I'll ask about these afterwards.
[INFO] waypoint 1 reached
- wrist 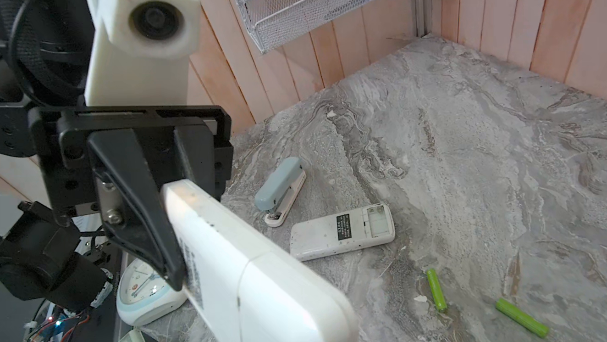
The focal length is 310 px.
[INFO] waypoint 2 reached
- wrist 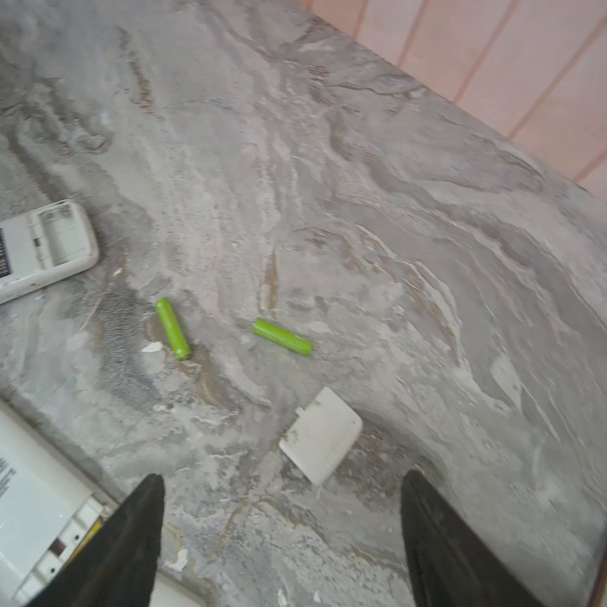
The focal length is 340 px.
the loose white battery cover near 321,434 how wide 4.8 cm
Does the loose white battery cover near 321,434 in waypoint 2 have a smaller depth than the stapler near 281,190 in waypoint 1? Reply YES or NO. YES
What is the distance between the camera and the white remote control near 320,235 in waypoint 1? 39.2 cm
